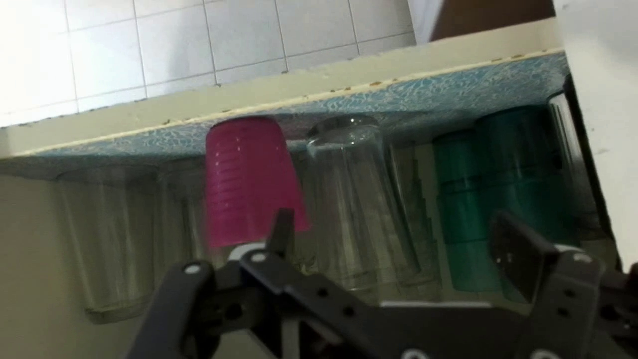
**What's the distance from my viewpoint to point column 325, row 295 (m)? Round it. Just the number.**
0.09

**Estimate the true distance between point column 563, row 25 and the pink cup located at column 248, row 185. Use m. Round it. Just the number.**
0.20

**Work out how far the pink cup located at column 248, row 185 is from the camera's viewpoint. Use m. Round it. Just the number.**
0.24

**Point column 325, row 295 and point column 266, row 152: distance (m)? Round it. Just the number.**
0.18

